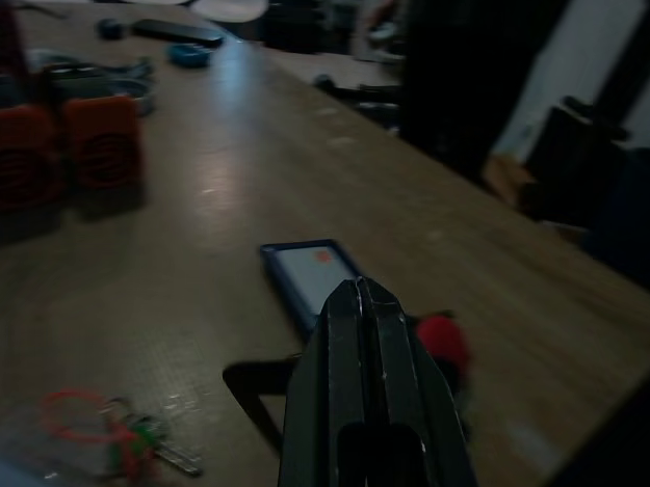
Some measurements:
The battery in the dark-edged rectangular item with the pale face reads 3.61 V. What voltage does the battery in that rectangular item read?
3.61 V
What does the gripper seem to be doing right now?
Reaching toward items on a table
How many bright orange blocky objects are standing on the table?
There are two of them.
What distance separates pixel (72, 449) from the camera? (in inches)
8.0
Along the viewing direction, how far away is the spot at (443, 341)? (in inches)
9.9
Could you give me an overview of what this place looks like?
It is a dim, slightly blurry view along a wooden tabletop, with a dark gripper pointing forward from the bottom. Keys, a dark-edged rectangular item with a pale face, something round and red, and a pair of orange blocky objects sit on the table. The background is dark and cluttered.
